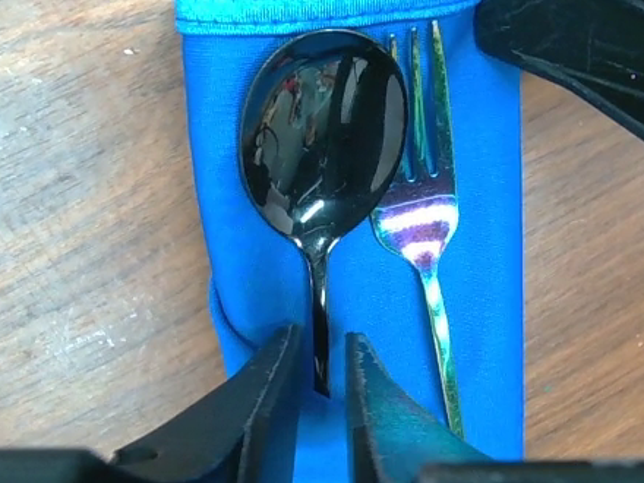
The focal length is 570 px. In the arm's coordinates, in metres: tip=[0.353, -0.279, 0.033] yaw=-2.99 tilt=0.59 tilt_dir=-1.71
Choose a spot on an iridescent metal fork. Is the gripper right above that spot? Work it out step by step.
Iridescent metal fork: pixel (413, 217)
Going straight down, the gripper lands at: (312, 316)
Error right in the picture: about 0.024 m
Error up in the picture: about 0.032 m
Picture right, in the arm's axes = (cos(yaw), sin(yaw)) = (cos(-2.99), sin(-2.99)) = (-0.989, -0.151)
Picture up, in the arm's axes = (-sin(yaw), cos(yaw)) = (0.151, -0.989)
Move = error right * picture right + error up * picture up = 0.024 * (-0.989, -0.151) + 0.032 * (0.151, -0.989) = (-0.019, -0.035) m
Goal = tip + move = (0.353, -0.279) + (-0.019, -0.035) = (0.334, -0.314) m
Distance to move = sqrt((-0.019)^2 + (-0.035)^2) = 0.040 m
Lined up (within 0.02 m)? 0.040 >= 0.02, so no
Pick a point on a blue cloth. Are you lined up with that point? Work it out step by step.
Blue cloth: pixel (231, 22)
Going straight down, the gripper lands at: (312, 316)
Error right in the picture: about -0.020 m
Error up in the picture: about 0.077 m
Picture right, in the arm's axes = (cos(yaw), sin(yaw)) = (cos(-2.99), sin(-2.99)) = (-0.989, -0.151)
Picture up, in the arm's axes = (-sin(yaw), cos(yaw)) = (0.151, -0.989)
Move = error right * picture right + error up * picture up = -0.020 * (-0.989, -0.151) + 0.077 * (0.151, -0.989) = (0.031, -0.073) m
Goal = tip + move = (0.353, -0.279) + (0.031, -0.073) = (0.384, -0.352) m
Distance to move = sqrt(0.031^2 + (-0.073)^2) = 0.079 m
Lined up (within 0.02 m)? 0.079 >= 0.02, so no
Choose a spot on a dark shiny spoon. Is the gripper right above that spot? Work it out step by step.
Dark shiny spoon: pixel (325, 111)
Going straight down, the gripper lands at: (312, 316)
Error right in the picture: about 0.000 m
Error up in the picture: about 0.059 m
Picture right, in the arm's axes = (cos(yaw), sin(yaw)) = (cos(-2.99), sin(-2.99)) = (-0.989, -0.151)
Picture up, in the arm's axes = (-sin(yaw), cos(yaw)) = (0.151, -0.989)
Move = error right * picture right + error up * picture up = 0.000 * (-0.989, -0.151) + 0.059 * (0.151, -0.989) = (0.009, -0.058) m
Goal = tip + move = (0.353, -0.279) + (0.009, -0.058) = (0.362, -0.337) m
Distance to move = sqrt(0.009^2 + (-0.058)^2) = 0.059 m
Lined up (within 0.02 m)? 0.059 >= 0.02, so no
